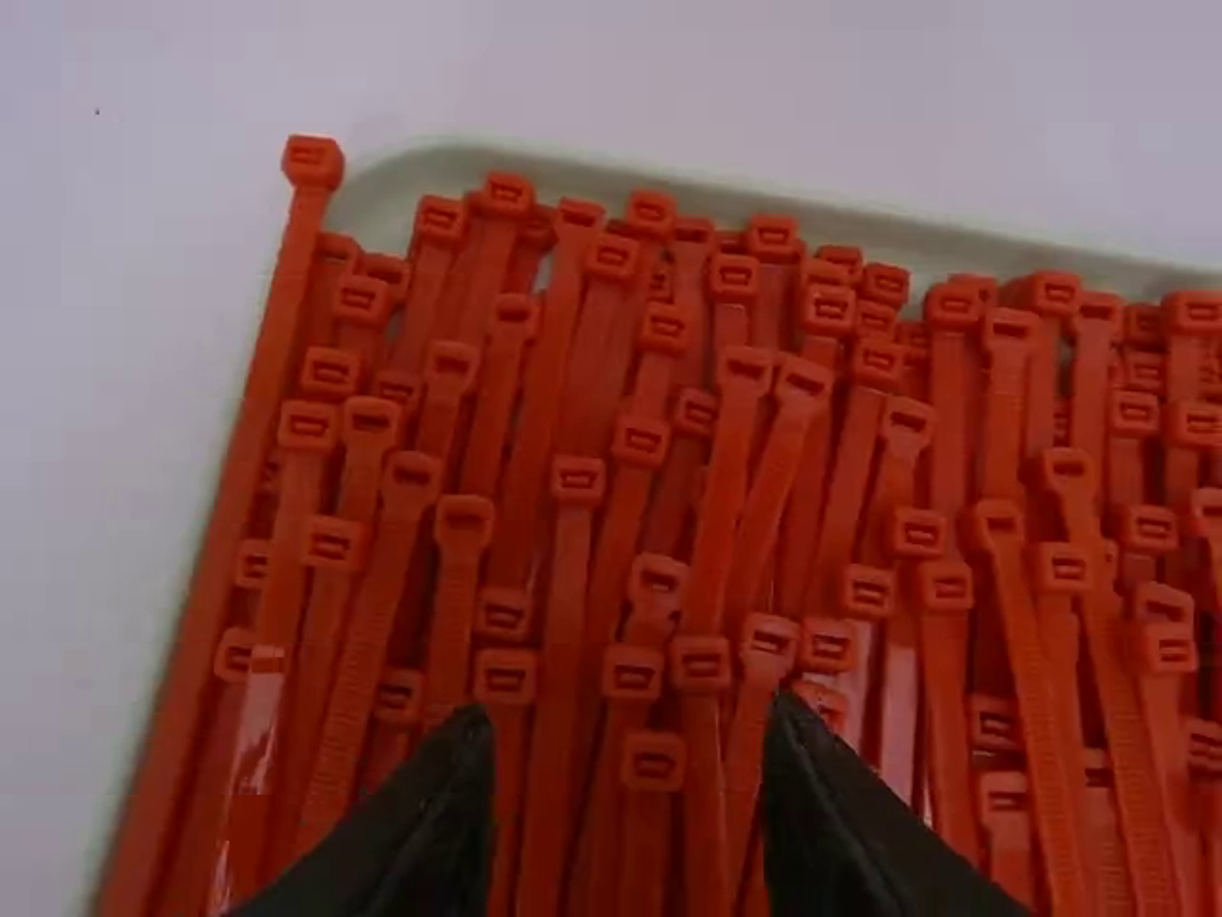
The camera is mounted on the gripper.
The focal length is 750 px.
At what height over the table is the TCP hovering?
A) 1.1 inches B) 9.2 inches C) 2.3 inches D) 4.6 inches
A
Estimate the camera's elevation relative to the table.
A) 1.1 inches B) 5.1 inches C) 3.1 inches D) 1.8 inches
B
